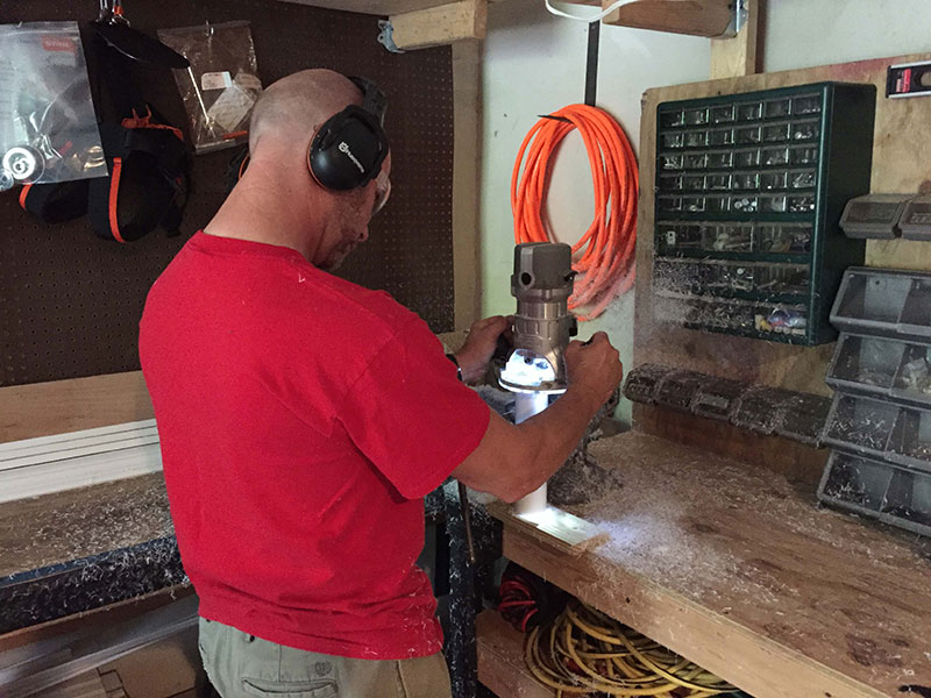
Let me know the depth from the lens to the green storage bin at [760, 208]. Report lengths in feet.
approximately 7.0 feet
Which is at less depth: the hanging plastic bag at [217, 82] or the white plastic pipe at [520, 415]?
the white plastic pipe
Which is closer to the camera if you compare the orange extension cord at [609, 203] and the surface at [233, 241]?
the surface at [233, 241]
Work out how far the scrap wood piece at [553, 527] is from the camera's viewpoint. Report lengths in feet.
approximately 6.9 feet
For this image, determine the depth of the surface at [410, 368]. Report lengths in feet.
approximately 5.4 feet
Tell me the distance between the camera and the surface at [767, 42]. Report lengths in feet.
approximately 7.6 feet
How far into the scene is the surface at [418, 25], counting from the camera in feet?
approximately 8.6 feet
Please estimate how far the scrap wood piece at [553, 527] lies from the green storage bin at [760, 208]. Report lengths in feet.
approximately 2.3 feet
